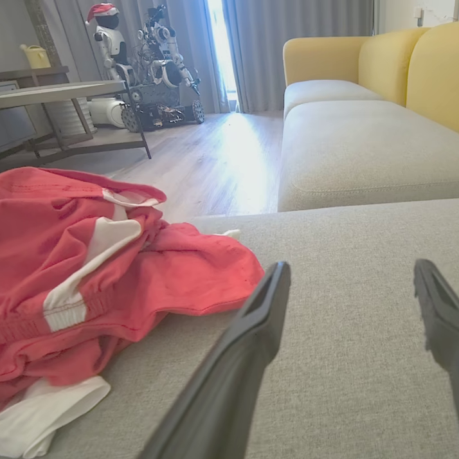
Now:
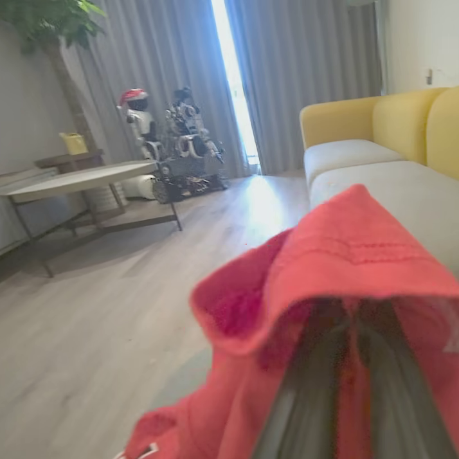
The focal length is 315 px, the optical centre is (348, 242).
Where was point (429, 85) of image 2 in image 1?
[418, 27]
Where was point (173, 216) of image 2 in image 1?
[142, 143]
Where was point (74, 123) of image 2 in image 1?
[37, 35]
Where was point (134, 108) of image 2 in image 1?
[103, 25]
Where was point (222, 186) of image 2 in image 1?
[197, 119]
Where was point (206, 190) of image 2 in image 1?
[179, 122]
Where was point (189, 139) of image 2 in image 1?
[162, 65]
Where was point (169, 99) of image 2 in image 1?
[142, 18]
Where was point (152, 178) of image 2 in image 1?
[121, 104]
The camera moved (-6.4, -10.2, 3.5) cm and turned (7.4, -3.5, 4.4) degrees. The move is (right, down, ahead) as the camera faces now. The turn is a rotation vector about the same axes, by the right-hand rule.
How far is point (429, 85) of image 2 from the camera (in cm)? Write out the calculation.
In image 1: (418, 27)
Lens distortion: too large to triangulate
Estimated depth ≈ 219.7 cm
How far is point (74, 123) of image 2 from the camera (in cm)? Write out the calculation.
In image 1: (37, 35)
Lens distortion: too large to triangulate
Estimated depth ≈ 266.7 cm
